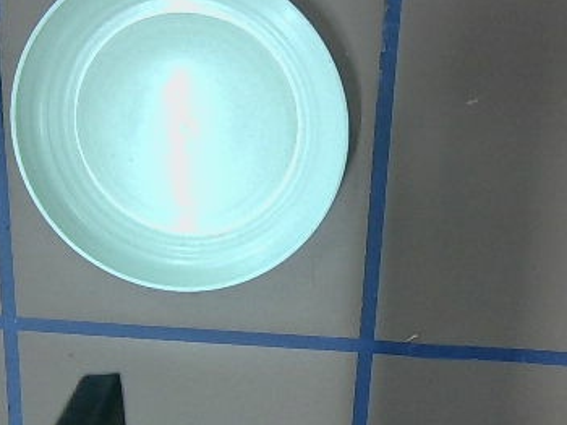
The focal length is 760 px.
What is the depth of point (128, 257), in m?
0.470
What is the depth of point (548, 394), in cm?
49.7
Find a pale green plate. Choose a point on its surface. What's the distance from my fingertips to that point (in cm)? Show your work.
Where the fingertips would meet: pixel (351, 387), depth ≈ 15.9 cm
Pale green plate: pixel (180, 115), depth ≈ 45.5 cm
Ahead = object depth − fingertip depth = 45.5 − 15.9 = 29.6 cm
Right of the fingertips ≈ -8.1 cm
Down from the fingertips ≈ -9.1 cm
Straight-line distance = √(ahead² + right² + down²) = √(29.6² + (-8.1)² + (-9.1)²) = 32.0 cm
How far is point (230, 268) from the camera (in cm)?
46.7
